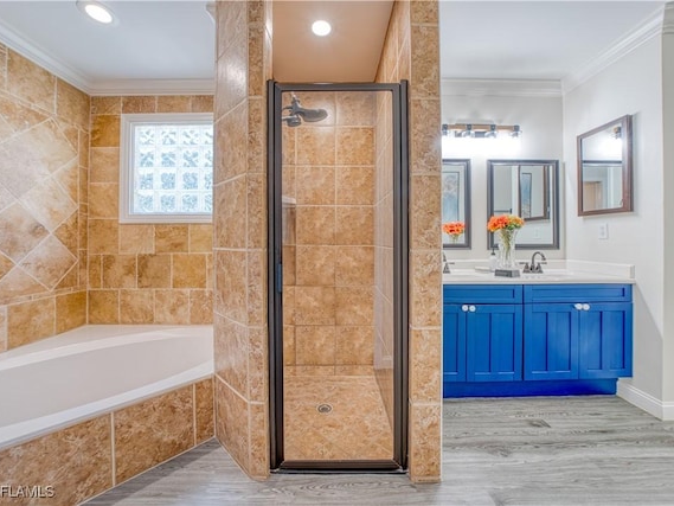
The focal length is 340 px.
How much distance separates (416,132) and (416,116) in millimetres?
70

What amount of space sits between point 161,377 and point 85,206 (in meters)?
1.62

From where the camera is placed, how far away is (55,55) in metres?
2.59

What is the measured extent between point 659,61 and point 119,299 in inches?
168

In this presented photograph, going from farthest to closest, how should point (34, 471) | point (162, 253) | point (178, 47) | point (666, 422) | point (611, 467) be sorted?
point (162, 253), point (178, 47), point (666, 422), point (611, 467), point (34, 471)

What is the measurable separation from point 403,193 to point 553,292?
1.53m

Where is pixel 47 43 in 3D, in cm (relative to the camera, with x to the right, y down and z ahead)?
(-198, -144, 246)

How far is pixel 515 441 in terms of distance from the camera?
1.88 metres

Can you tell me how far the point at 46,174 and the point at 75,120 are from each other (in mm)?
539

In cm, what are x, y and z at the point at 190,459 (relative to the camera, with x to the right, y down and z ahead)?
(-73, 103, 175)

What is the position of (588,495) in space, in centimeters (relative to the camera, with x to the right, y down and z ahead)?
(110, 106, 146)

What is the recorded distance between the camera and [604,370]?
2.31m

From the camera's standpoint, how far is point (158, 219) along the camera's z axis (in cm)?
297

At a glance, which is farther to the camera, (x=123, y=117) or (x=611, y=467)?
(x=123, y=117)

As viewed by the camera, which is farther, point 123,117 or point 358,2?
point 123,117

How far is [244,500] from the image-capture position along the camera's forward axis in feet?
4.82

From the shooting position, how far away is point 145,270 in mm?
2976

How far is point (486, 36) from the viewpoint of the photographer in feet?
7.60

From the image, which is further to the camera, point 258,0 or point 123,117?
point 123,117

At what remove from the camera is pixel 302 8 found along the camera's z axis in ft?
6.53

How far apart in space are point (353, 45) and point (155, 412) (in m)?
2.48

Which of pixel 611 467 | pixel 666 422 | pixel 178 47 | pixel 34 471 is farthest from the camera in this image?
pixel 178 47

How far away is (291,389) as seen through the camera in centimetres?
247
